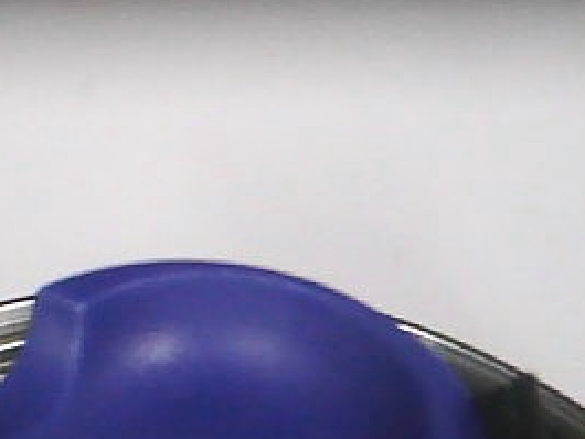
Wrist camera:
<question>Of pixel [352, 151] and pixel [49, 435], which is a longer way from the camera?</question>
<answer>Out of pixel [352, 151] and pixel [49, 435], the one further from the camera is pixel [352, 151].</answer>
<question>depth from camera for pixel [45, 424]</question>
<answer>The range from the camera to pixel [45, 424] is 11.7 cm.</answer>
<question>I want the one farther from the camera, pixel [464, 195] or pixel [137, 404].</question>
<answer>Given pixel [464, 195] and pixel [137, 404], the farther one from the lens is pixel [464, 195].</answer>
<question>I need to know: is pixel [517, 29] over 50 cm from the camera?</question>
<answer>No</answer>
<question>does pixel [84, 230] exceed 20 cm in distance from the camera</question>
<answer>Yes</answer>
